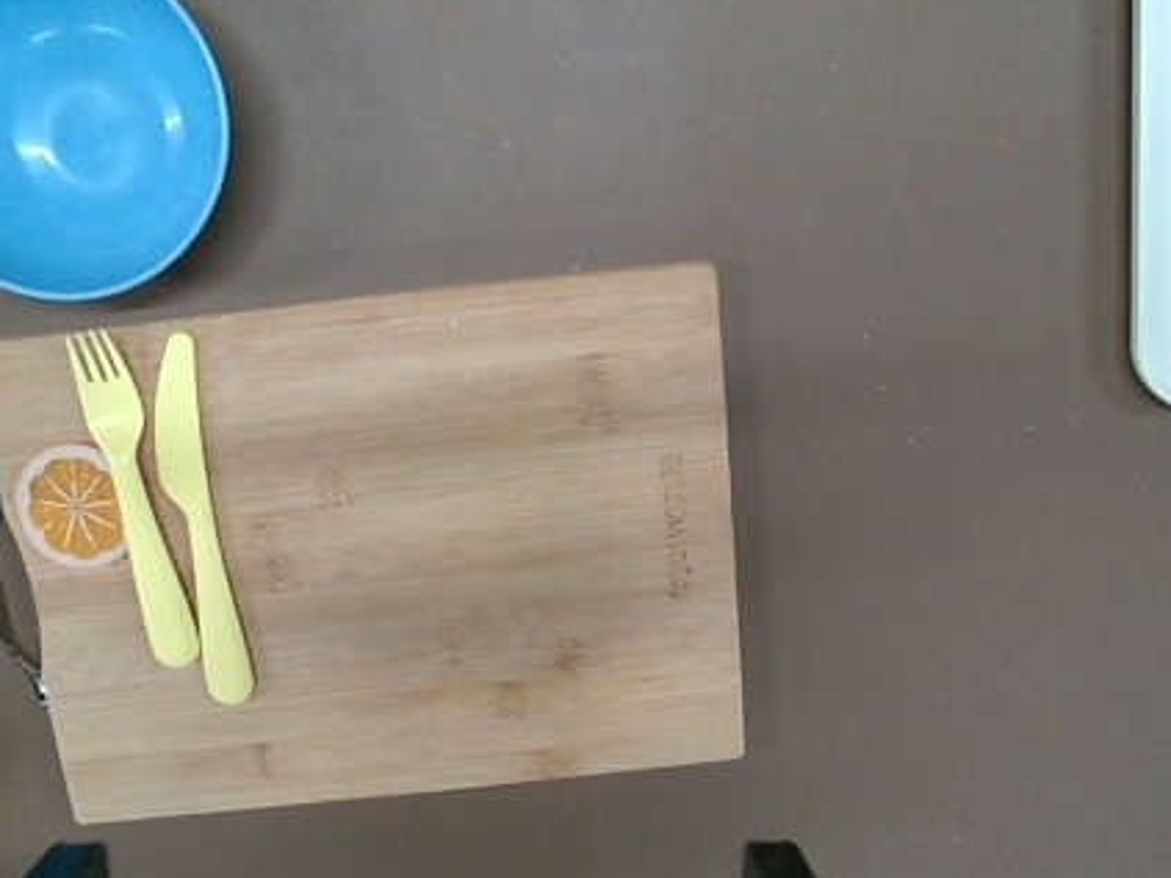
### If a grasp were aimed at the exact centre of this view, on which side of the gripper would the orange at column 73, row 524 be, left or right?
Left.

### To slide the orange at column 73, row 524 away from the centre of the photo, which side of it should I push, right or left?
Right.

